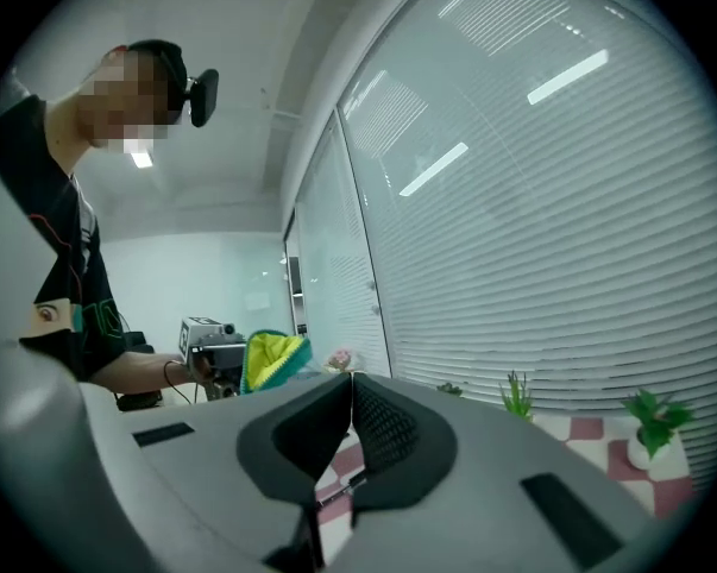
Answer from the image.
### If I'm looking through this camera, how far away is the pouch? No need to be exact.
Around 20 centimetres.

